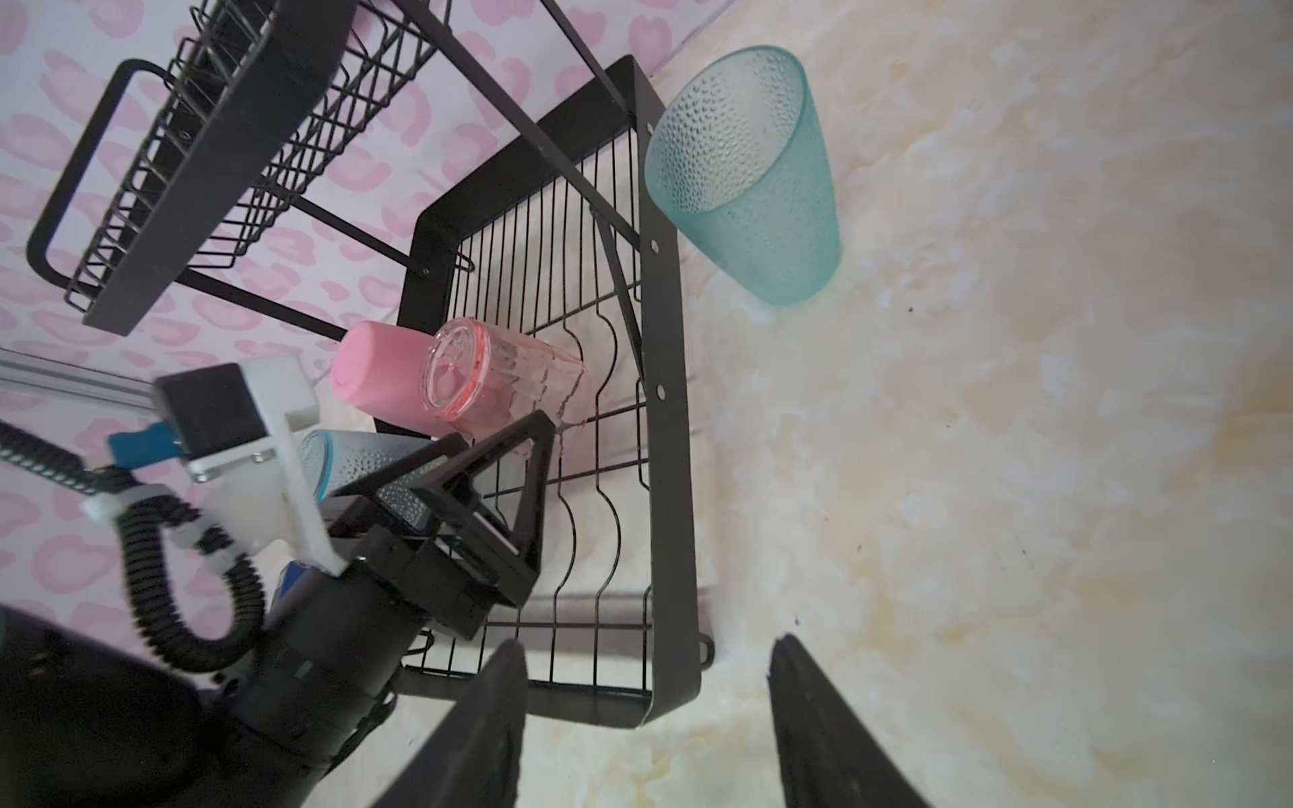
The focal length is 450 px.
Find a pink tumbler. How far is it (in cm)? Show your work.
Location: (384, 355)
Edge pixels: (386, 420), (414, 330)
Size in pixels = √((414 − 386)² + (420 − 330)²) = 94 px
Real size ≈ 6.8 cm
Depth = focal length × real size / size in pixels = 450 × 6.8 / 94 = 32.6 cm
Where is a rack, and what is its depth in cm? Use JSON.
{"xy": [545, 245], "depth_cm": 44.5}
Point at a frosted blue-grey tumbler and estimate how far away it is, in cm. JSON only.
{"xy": [729, 206], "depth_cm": 18.9}
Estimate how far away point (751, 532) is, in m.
0.263
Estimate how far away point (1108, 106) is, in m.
0.218
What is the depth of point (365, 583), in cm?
19.0
